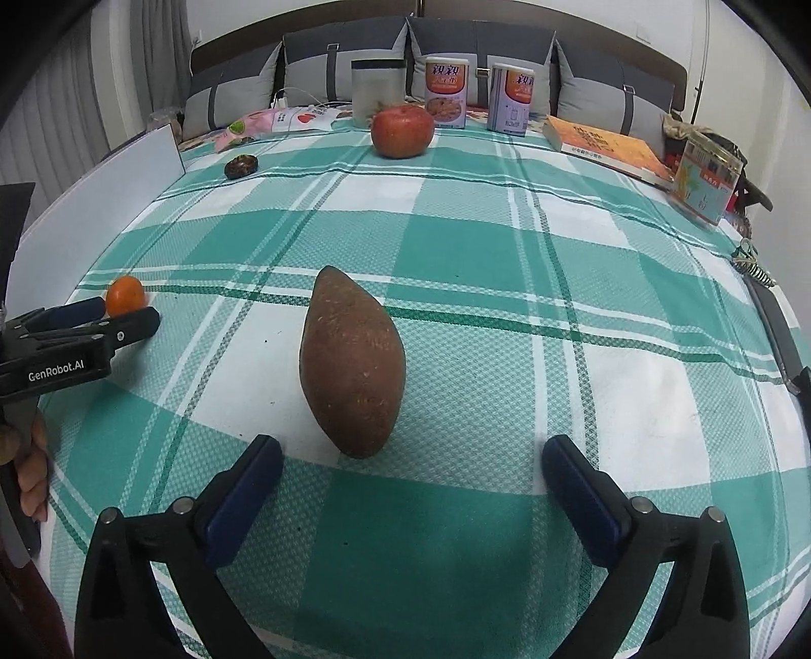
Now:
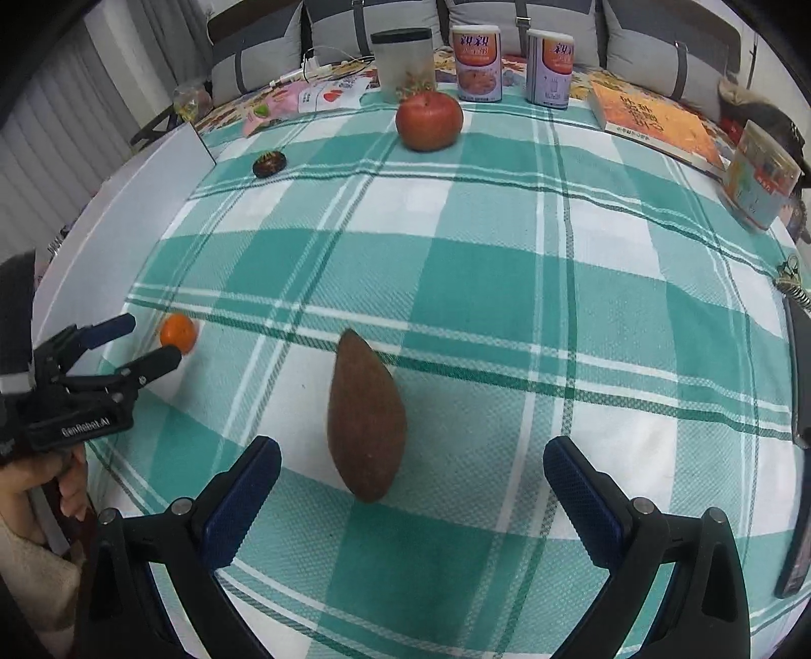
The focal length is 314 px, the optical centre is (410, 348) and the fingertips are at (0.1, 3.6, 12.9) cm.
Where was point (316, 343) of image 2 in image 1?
[284, 300]
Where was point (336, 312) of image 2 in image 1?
[309, 270]
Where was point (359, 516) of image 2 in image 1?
[342, 489]
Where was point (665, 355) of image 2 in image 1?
[654, 308]
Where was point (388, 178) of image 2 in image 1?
[361, 175]
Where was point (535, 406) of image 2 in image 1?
[544, 348]
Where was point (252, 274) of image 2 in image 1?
[216, 247]
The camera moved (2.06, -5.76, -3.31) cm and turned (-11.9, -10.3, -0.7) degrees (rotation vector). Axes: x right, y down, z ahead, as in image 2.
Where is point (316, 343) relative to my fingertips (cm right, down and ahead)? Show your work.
In image 1: (284, 300)
Lens distortion: small
Corrected for the turn = (284, 300) rotated by (11.9, 10.3, 0.7) degrees = (342, 233)
Parallax in y = 233 - 343 = -110 px
Pixels from centre = 233 - 348 = -115 px
Depth = (focal length * move down - pixels from centre * move ahead) / parallax = (314 * (-5.76) - (-115) * (-3.31)) / (-110) = (-1808.64 - 380.65) / (-110) = -2189.29 / (-110) = 19.9 cm
Right of the camera: about -6.2 cm
Down from the camera: about -0.3 cm
From the fingertips = (right, down, depth) - fingertips = (-6.2, -0.3, 19.9) - (0.1, 3.6, 12.9) = (-6.3, -3.9, 7.0) cm
Between the fingers? no
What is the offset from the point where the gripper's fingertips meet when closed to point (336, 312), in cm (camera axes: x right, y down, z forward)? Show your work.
In image 1: (309, 270)
Lens distortion: small
Corrected for the turn = (309, 270) rotated by (11.9, 10.3, 0.7) degrees = (365, 200)
Parallax in y = 200 - 312 = -112 px
Pixels from centre = 200 - 348 = -148 px
Depth = (focal length * move down - pixels from centre * move ahead) / parallax = (314 * (-5.76) - (-148) * (-3.31)) / (-112) = (-1808.64 - 489.88) / (-112) = -2298.52 / (-112) = 20.5 cm
Right of the camera: about -4.9 cm
Down from the camera: about -2.5 cm
From the fingertips = (right, down, depth) - fingertips = (-4.9, -2.5, 20.5) - (0.1, 3.6, 12.9) = (-5.0, -6.1, 7.6) cm
Between the fingers? no
